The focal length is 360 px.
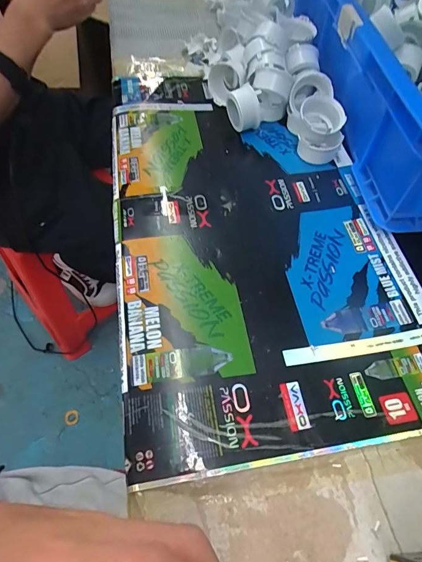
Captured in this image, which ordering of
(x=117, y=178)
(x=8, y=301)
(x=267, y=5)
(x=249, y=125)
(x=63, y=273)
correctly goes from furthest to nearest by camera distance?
(x=8, y=301)
(x=63, y=273)
(x=267, y=5)
(x=249, y=125)
(x=117, y=178)

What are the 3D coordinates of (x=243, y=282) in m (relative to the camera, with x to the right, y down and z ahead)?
(0.033, 0.002, 0.352)

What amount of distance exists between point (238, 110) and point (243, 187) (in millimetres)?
112

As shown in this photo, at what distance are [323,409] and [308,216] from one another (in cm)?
21.2

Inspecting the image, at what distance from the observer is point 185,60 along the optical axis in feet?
1.915

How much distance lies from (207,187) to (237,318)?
6.73 inches

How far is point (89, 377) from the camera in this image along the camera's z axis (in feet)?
3.384

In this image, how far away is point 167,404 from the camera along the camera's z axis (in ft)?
0.928

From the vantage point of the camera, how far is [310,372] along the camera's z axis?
1.008 feet

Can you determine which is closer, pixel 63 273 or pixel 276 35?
pixel 276 35

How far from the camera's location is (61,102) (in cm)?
66.5

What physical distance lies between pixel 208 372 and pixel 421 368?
0.189 meters

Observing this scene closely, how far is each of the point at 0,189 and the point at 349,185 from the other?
1.759ft

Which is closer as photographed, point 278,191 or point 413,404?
point 413,404

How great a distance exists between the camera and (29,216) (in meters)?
0.621

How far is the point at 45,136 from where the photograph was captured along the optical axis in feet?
2.091

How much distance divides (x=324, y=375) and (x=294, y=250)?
0.135 meters

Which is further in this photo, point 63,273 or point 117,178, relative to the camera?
point 63,273

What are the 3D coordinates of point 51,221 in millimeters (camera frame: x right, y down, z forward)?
(-287, -107, 644)

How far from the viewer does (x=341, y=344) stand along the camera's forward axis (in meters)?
0.322

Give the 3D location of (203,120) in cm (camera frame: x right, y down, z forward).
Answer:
(-1.0, -22.3, 49.7)

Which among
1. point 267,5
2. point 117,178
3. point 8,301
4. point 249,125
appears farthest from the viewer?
point 8,301

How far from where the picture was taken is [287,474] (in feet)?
0.867
